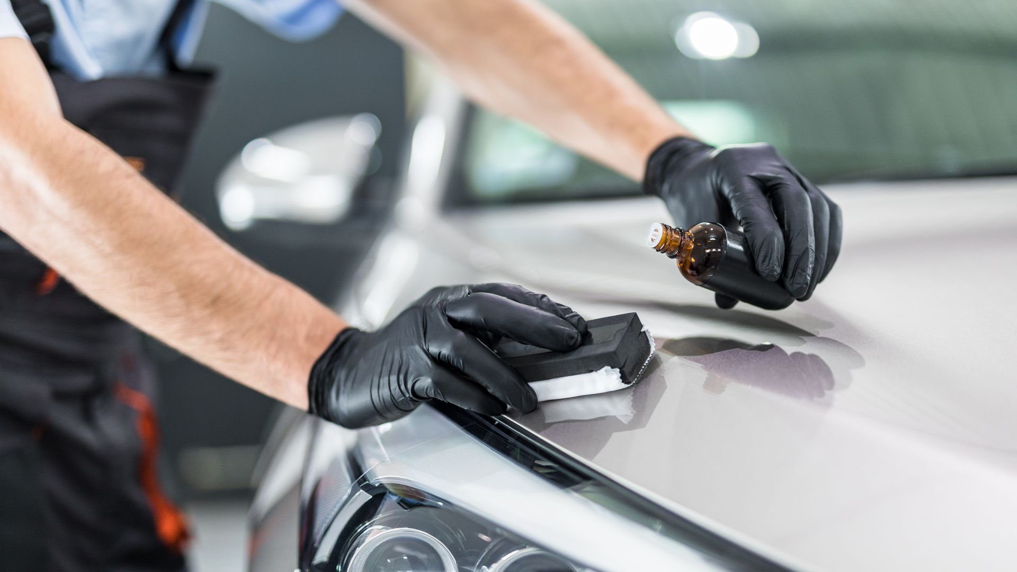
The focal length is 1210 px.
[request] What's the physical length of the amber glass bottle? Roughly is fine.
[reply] 10 centimetres
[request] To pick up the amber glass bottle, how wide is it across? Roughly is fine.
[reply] 4 centimetres
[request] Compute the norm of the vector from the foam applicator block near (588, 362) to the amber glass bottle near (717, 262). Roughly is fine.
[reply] 12 centimetres
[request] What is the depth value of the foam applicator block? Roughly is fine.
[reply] 69 centimetres
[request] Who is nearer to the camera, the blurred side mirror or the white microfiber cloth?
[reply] The white microfiber cloth
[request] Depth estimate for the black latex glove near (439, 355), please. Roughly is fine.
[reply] 73 centimetres
